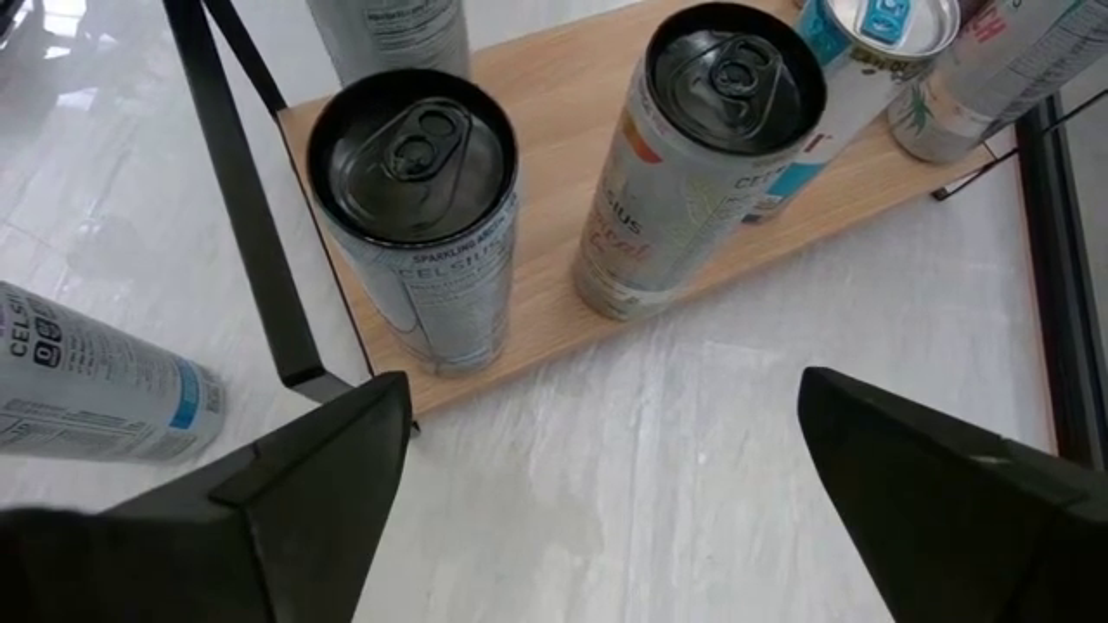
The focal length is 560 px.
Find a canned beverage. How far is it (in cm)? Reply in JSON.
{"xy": [729, 89], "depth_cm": 16.7}
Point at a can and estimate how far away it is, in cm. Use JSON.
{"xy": [106, 398], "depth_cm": 21.7}
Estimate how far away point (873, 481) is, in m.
0.088
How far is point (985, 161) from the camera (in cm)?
35.5
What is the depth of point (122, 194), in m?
0.349
